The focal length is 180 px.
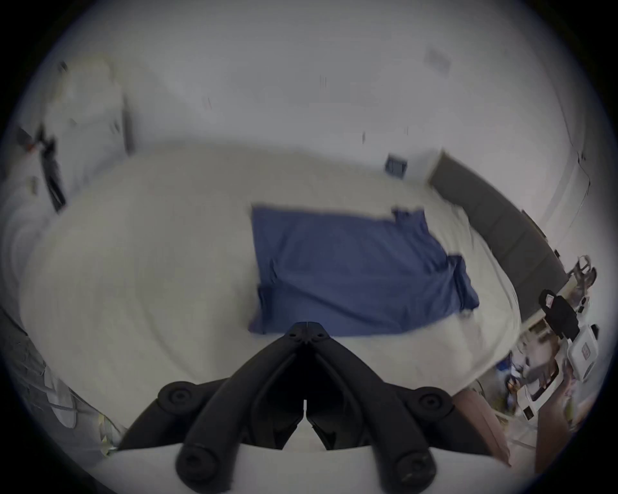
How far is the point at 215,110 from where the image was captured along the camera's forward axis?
759 millimetres

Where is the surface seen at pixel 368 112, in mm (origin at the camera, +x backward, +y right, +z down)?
(-862, 353, -813)

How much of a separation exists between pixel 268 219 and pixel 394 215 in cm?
42.5

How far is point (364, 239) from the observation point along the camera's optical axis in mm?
457

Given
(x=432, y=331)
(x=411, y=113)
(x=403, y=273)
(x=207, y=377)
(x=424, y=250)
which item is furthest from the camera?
(x=411, y=113)

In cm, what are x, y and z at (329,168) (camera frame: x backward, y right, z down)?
(-78.9, 9.4, -36.7)

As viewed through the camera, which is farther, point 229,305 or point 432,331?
point 432,331

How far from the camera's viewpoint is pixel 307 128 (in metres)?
0.921

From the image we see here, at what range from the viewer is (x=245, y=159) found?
26.73 inches

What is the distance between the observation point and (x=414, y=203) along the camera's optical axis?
0.740 metres

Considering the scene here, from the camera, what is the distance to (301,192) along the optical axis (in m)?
0.555

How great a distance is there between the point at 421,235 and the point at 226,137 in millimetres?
1115

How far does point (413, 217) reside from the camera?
549 millimetres

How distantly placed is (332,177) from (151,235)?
654 millimetres

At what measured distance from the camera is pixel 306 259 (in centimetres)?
36.4

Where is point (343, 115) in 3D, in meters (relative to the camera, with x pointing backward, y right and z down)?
(-0.876, 0.200, -0.772)

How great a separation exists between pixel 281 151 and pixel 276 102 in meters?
0.326

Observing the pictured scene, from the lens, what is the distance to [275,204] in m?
0.478

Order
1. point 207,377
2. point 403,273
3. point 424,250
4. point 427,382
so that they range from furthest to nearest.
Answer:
point 424,250 > point 403,273 > point 427,382 > point 207,377

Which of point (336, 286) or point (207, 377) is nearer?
point (207, 377)

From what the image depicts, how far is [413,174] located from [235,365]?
1.505 m

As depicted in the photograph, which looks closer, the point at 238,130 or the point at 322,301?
the point at 322,301

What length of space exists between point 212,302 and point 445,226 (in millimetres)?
873
